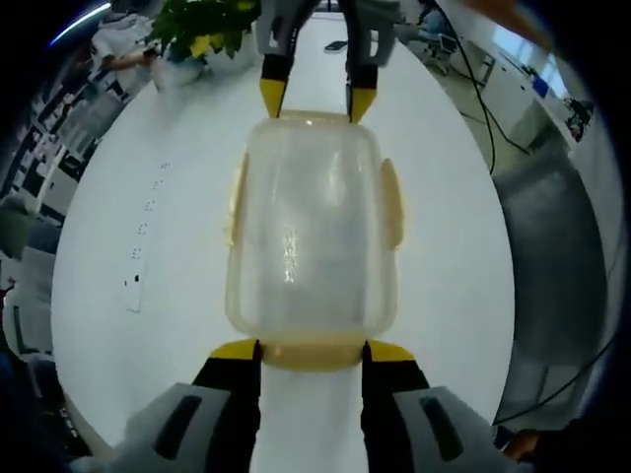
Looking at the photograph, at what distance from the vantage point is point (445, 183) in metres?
0.255

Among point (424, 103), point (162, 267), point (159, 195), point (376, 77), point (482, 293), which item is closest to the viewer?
point (376, 77)

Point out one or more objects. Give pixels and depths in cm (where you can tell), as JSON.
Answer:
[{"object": "white counter", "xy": [148, 296], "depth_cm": 23.0}, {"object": "end latch", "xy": [312, 353], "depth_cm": 10.8}, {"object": "clear container", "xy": [314, 233]}]

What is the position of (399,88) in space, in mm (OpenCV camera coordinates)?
(196, -348, 335)

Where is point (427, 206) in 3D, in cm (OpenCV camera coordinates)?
(15.5, -5.1, 24.6)

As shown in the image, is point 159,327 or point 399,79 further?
point 399,79

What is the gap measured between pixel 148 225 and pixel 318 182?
0.288 metres

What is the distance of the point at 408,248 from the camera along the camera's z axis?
0.231 m

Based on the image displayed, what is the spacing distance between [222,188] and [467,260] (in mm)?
356

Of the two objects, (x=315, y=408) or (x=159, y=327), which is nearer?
(x=315, y=408)

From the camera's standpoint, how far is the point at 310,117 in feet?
0.511

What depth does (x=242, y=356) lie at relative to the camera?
8.5 cm

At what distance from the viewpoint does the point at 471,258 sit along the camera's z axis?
22.0 centimetres

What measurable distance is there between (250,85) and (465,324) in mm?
603

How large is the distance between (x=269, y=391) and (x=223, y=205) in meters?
0.244

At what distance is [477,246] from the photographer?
0.224 metres

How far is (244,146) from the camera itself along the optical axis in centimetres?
29.4

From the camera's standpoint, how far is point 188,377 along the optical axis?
19.5 centimetres
